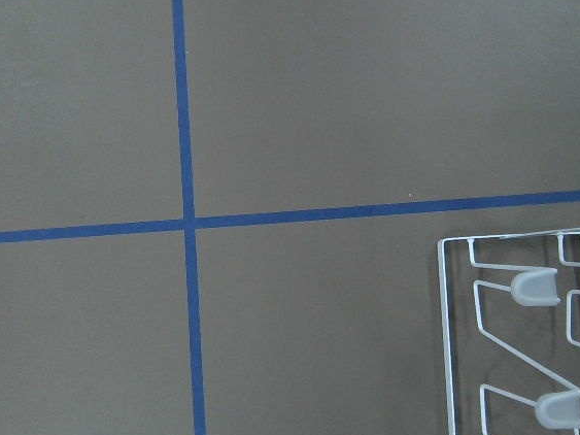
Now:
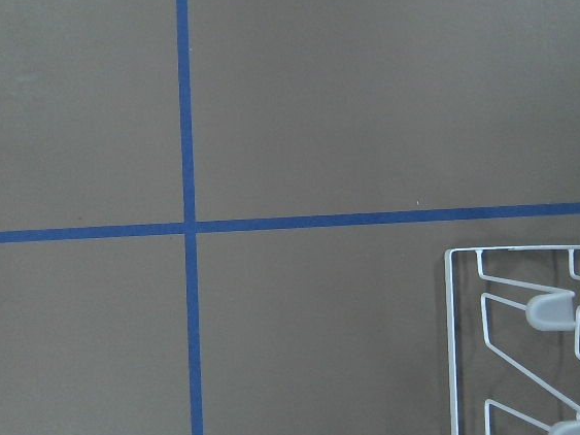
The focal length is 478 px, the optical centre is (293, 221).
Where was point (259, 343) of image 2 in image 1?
[258, 335]
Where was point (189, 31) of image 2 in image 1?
[185, 34]
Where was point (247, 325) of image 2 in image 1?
[247, 317]
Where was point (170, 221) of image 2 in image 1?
[169, 217]
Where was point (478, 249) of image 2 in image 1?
[470, 238]
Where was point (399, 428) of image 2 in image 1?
[397, 415]
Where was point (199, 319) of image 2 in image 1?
[200, 312]
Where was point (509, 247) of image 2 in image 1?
[500, 236]
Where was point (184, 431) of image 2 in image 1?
[187, 422]
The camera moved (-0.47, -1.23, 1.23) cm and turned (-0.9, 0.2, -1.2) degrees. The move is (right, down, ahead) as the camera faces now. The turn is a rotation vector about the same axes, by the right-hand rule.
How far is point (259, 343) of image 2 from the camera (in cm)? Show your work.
In image 1: (258, 335)
Lens distortion: small
Without the rotation = (258, 335) rotated by (0.9, -0.2, 1.2) degrees = (254, 326)
Disparity in y = 326 − 343 = -17 px
Pixels from centre = 326 − 221 = 105 px
Depth = (focal length × move down − pixels from centre × move ahead) / disparity = (478 × (-1.23) − 105 × 1.23) / (-17) = (-587.94 − 129.15) / (-17) = -717.09 / (-17) = 42.2 cm
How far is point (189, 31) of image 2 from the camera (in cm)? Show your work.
In image 1: (185, 34)
Lens distortion: small
Without the rotation = (185, 34) rotated by (0.9, -0.2, 1.2) degrees = (187, 23)
Disparity in y = 23 − 31 = -8 px, too small to triangulate
Depth by eye ≈ 43.5 cm
